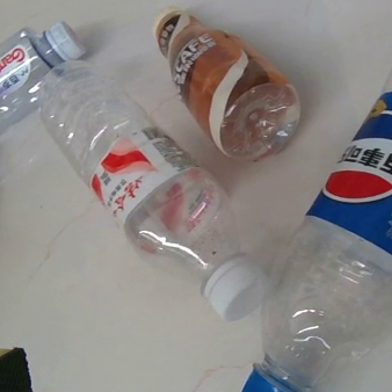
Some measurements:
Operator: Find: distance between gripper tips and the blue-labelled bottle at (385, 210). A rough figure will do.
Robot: 132mm
